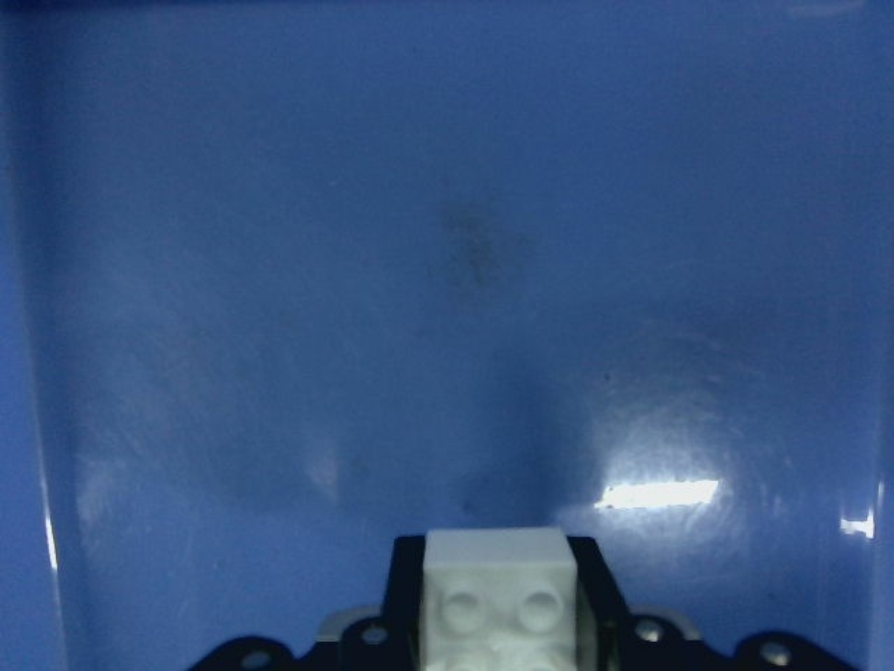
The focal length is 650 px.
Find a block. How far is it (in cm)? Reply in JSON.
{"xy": [497, 586], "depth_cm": 13.2}
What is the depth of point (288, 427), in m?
0.168
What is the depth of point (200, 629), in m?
0.174
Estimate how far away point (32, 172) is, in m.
0.158
